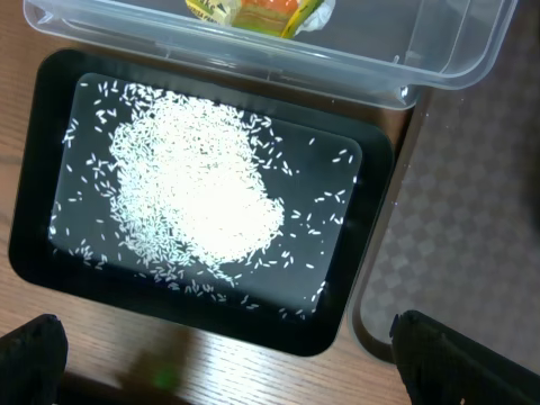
* **the black tray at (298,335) along-axis distance ahead of gripper:** 16.0 cm
* **lateral correction for the black tray:** right
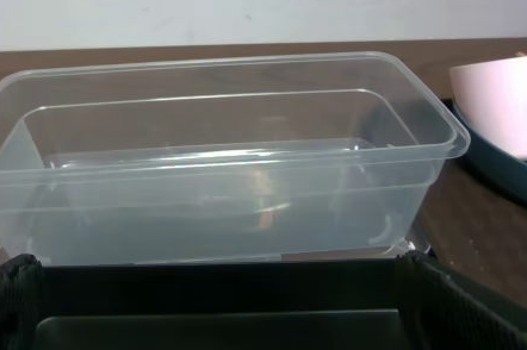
* **the pale pink cup along-axis distance ahead of gripper:** 22.1 cm
* **lateral correction for the pale pink cup:** right
